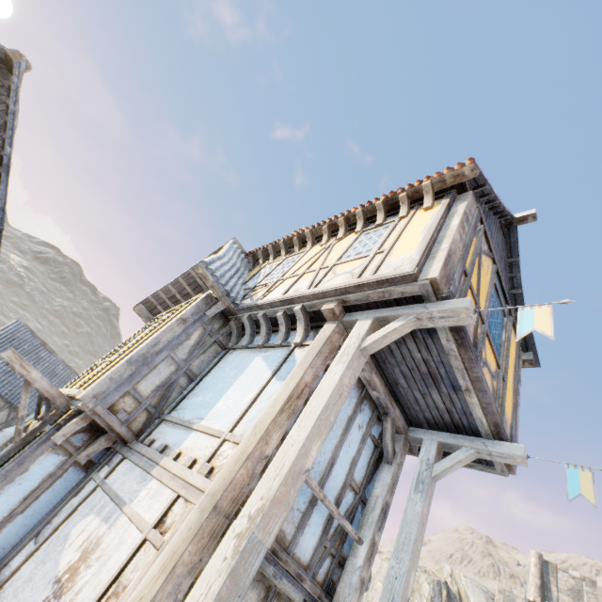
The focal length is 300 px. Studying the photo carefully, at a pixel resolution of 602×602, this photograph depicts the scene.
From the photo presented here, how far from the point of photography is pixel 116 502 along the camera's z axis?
394 centimetres

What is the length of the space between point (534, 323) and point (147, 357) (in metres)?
5.82

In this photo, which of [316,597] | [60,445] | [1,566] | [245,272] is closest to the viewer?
[316,597]

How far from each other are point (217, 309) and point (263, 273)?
6.83ft

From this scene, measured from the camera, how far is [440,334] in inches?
160

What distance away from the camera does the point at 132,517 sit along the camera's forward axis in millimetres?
3541

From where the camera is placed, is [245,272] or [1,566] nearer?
[1,566]

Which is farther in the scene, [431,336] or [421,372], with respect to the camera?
[421,372]

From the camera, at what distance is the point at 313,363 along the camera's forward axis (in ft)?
13.4

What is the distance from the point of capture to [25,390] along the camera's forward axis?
17.5ft

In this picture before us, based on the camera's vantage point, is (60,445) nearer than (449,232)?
No

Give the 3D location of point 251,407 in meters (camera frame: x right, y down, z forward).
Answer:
(-0.70, 1.50, 4.24)

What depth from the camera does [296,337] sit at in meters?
5.09

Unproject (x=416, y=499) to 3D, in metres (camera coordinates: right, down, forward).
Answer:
(1.76, 3.04, 4.60)

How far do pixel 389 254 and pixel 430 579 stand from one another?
3763 centimetres

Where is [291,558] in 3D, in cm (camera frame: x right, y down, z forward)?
(-12, 324, 379)

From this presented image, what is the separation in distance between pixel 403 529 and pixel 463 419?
1.87m

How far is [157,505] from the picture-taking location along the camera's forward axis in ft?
11.6

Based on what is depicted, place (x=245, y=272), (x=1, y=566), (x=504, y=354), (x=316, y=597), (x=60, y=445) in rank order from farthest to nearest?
(x=245, y=272) > (x=504, y=354) > (x=60, y=445) > (x=1, y=566) > (x=316, y=597)

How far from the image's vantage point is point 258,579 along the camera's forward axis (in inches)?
137

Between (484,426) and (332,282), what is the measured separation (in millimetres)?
3257

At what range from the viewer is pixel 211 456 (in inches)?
148

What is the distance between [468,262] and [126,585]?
574 centimetres
